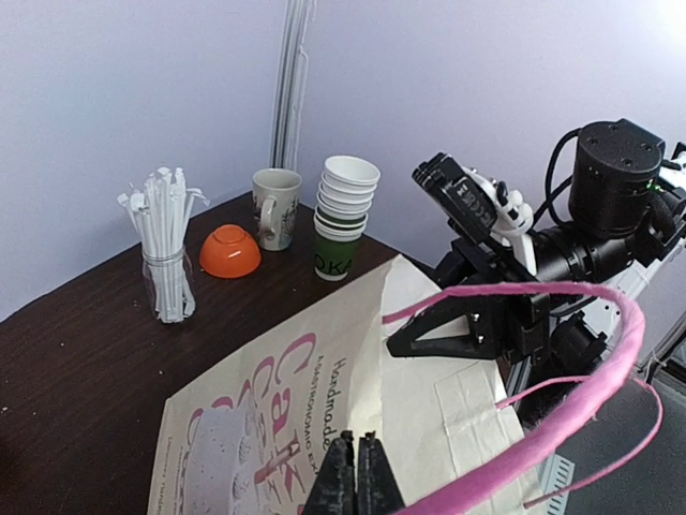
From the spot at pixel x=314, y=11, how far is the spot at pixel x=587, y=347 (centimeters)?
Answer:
Approx. 83.7 centimeters.
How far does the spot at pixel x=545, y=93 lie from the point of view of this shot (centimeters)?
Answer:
Approx. 51.9 centimeters.
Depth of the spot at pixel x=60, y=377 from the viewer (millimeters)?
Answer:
Approx. 376 millimeters.
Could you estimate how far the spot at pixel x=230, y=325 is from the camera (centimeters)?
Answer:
Approx. 52.5 centimeters.
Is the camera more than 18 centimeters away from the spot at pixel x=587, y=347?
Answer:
Yes.
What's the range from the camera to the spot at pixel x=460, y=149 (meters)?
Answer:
Approx. 0.654 meters.
